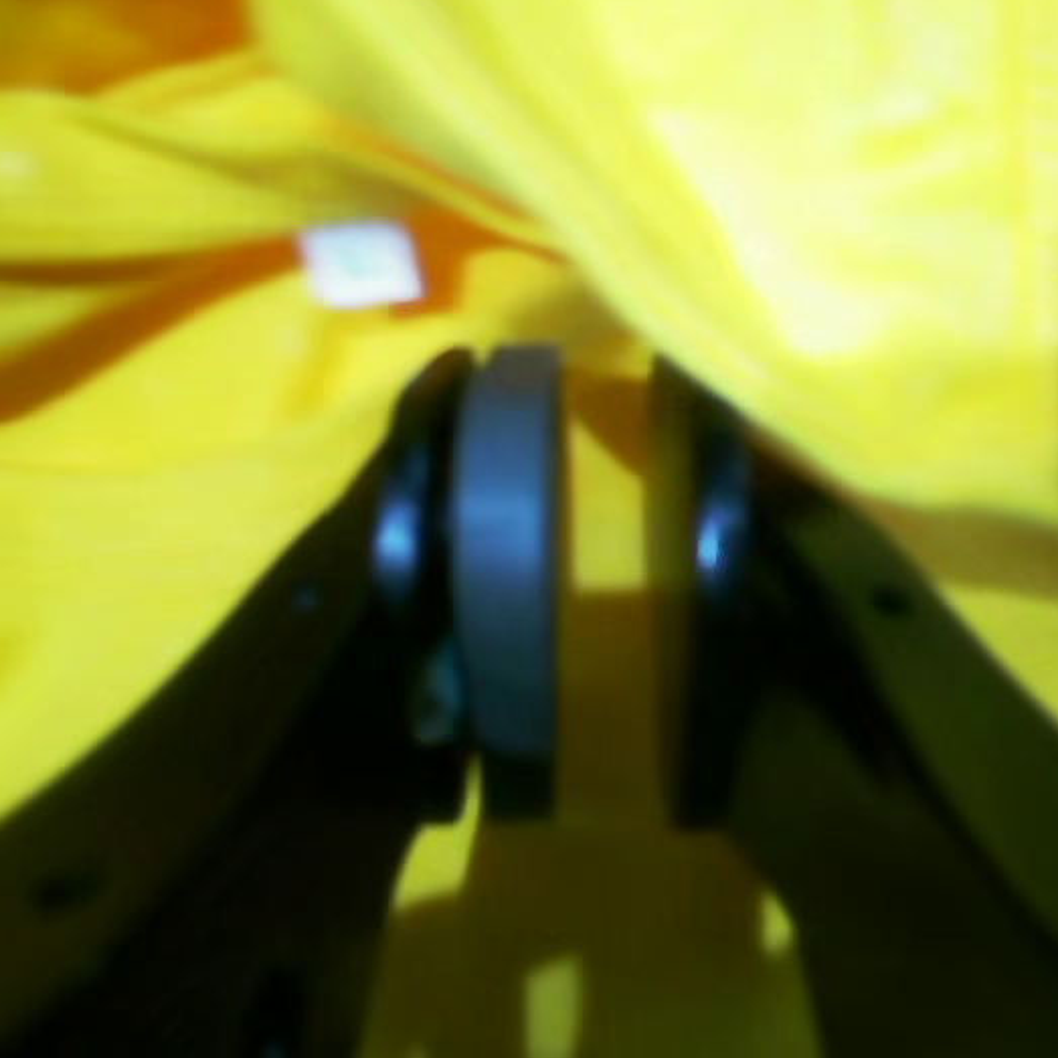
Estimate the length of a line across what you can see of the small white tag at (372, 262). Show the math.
Physical span ≈ 1.5 cm
Edges: (306, 269), (417, 258)
Span in the image = √((417 − 306)² + (269 − 258)²) = 112 px
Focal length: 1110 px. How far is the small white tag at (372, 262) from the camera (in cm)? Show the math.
Depth = focal length × physical span / span in the image = 1110 × 1.5 / 112 = 14.9 cm
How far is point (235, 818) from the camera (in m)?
0.063
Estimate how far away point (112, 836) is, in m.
0.061
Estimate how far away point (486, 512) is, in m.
0.091
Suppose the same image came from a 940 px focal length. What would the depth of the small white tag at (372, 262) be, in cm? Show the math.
Depth = focal length × physical span / span in the image = 940 × 1.5 / 112 = 12.6 cm
